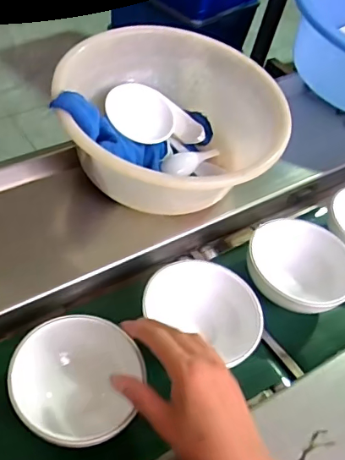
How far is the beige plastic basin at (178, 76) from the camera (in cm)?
57.2
